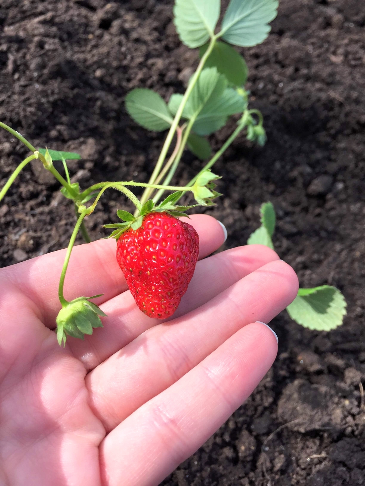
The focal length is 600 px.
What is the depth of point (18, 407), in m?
0.179
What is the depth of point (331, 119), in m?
0.292
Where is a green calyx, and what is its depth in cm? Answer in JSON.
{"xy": [146, 211], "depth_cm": 18.5}
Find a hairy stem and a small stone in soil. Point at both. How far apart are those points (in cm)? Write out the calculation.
Hairy stem: pixel (179, 116), depth ~ 23.4 cm
Small stone in soil: pixel (320, 185), depth ~ 27.5 cm
Difference in the image plane ~ 6.9 cm
Depth difference = 27.5 - 23.4 = 4.1 cm
Total distance = sqrt(difference in the image plane**2 + depth difference**2) = sqrt(6.9**2 + 4.1**2) = 8.0 cm
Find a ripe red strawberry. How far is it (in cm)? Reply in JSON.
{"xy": [158, 262], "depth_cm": 18.3}
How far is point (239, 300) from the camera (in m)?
0.200
